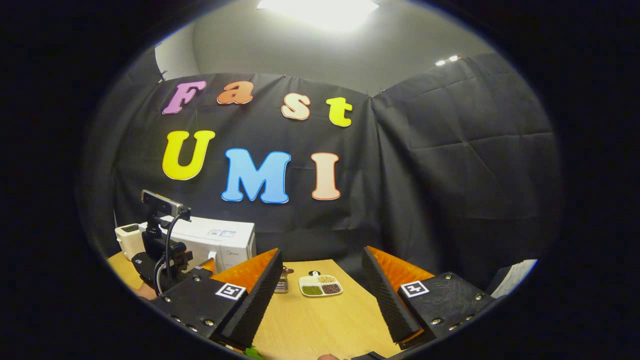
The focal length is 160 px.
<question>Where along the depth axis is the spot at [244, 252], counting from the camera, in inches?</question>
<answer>Its depth is about 14.2 inches.</answer>
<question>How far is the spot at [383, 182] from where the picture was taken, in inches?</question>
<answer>It's about 34.5 inches away.</answer>
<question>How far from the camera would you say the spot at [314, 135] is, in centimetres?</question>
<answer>About 89.3 centimetres.</answer>
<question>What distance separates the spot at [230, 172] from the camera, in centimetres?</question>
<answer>The depth is 69.9 centimetres.</answer>
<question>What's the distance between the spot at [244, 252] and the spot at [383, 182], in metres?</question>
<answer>~0.792 metres</answer>
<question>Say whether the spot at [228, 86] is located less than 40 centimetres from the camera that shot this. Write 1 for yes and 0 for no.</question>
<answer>0</answer>
